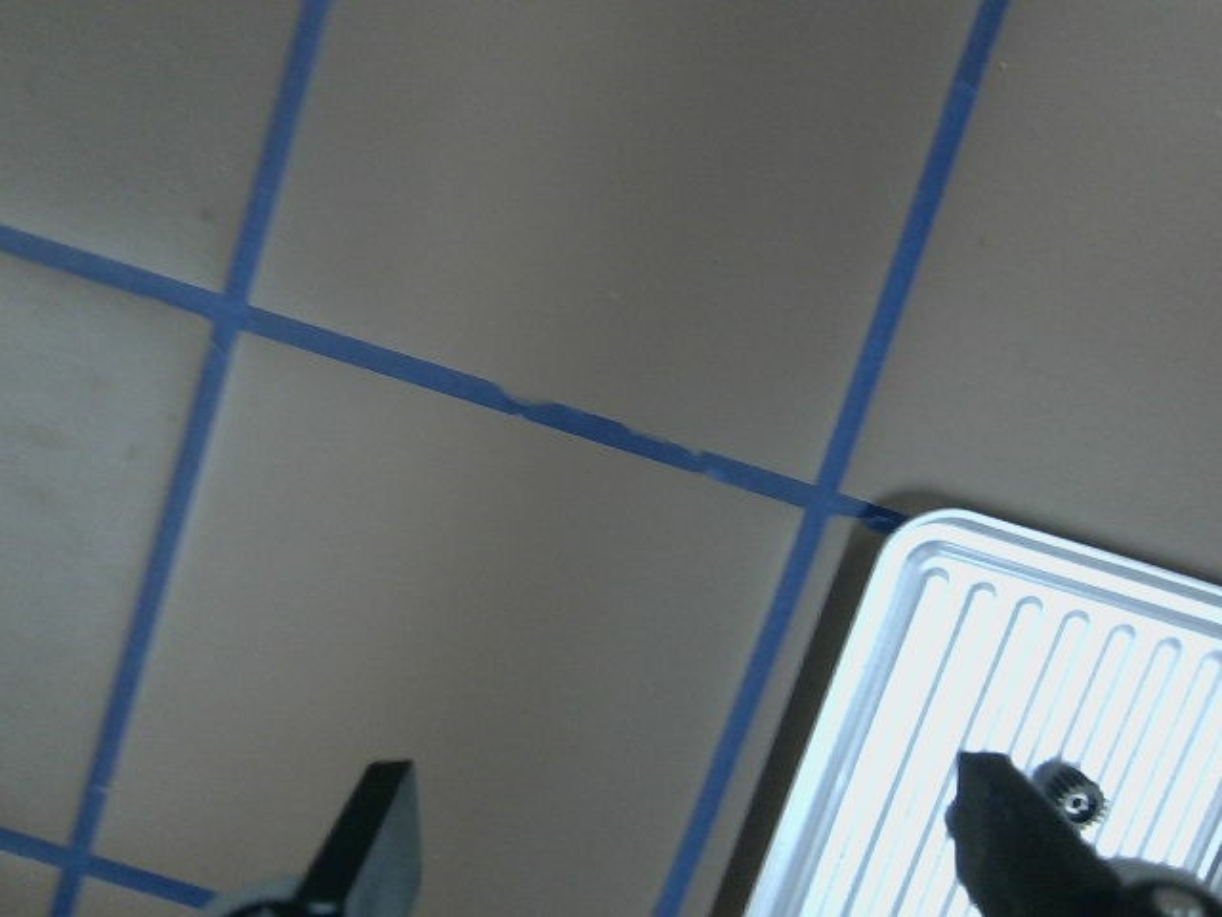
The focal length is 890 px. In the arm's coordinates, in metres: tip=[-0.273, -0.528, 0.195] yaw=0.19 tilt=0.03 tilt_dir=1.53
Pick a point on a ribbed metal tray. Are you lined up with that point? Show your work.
Ribbed metal tray: pixel (1007, 639)
Where the gripper would land: (642, 559)
Gap right in the image ≈ 0.150 m
Gap up in the image ≈ -0.037 m
Image right, in the arm's axes = (cos(yaw), sin(yaw)) = (cos(0.19), sin(0.19)) = (0.982, 0.189)
Image up, in the arm's axes = (-sin(yaw), cos(yaw)) = (-0.189, 0.982)
Move = gap right × image right + gap up × image up = 0.150 × (0.982, 0.189) + (-0.037) × (-0.189, 0.982) = (0.154, -0.008) m
New position = tip + move = (-0.273, -0.528) + (0.154, -0.008) = (-0.119, -0.536) m
Length of the move = √(0.154² + (-0.008)²) = 0.154 m
Lined up (within 0.02 m)? 0.154 ≥ 0.02, so no
